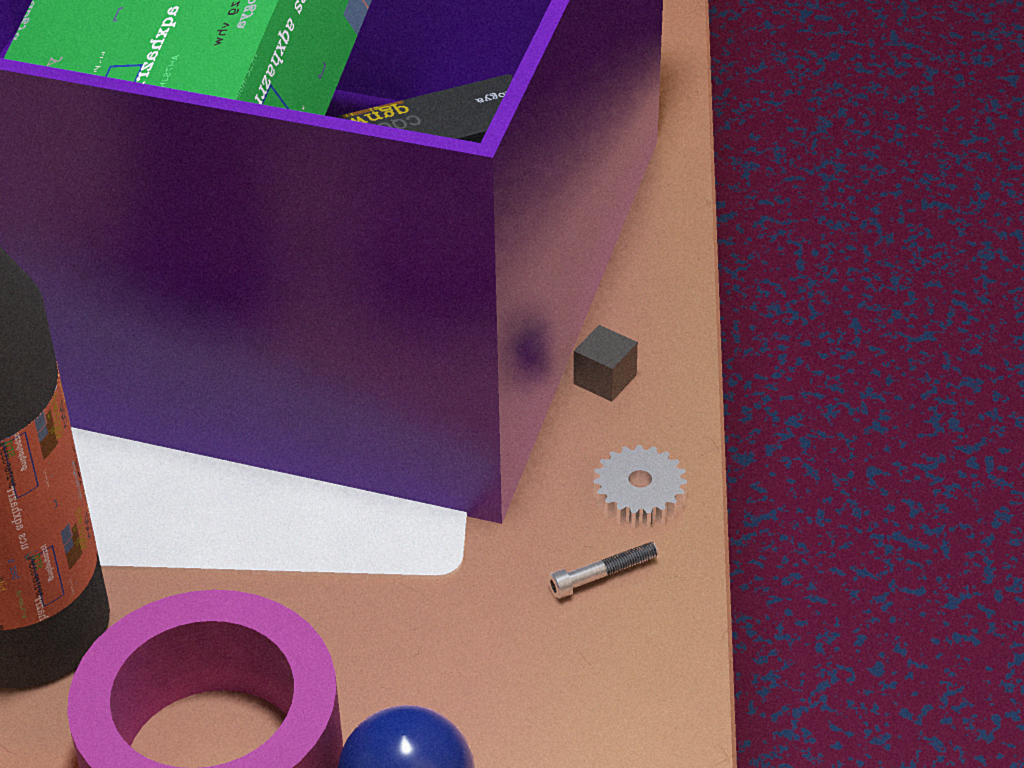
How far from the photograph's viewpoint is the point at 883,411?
2.157 metres

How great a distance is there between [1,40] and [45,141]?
37.8 centimetres

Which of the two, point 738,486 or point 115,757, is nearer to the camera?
point 115,757

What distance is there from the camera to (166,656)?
3.138 feet

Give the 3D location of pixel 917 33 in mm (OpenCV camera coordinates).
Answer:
(472, -408, 2597)

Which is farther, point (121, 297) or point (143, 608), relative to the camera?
point (121, 297)

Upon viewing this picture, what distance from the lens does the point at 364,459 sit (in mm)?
1048

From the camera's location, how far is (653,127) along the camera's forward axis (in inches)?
48.59

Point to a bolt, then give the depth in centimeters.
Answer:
[599,569], 101.8 centimeters

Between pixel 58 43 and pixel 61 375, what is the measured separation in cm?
16.0

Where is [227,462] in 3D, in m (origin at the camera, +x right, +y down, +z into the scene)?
(-0.137, 0.038, 1.078)

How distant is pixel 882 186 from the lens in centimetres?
240.0

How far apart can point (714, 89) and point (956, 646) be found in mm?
821

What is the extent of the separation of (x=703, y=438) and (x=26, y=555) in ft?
1.113

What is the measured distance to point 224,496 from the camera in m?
1.062

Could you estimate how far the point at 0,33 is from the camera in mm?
1313

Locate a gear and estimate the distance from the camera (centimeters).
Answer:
[639, 500], 104.6 centimeters

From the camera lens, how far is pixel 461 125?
1.108m

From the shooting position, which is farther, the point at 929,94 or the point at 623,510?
the point at 929,94
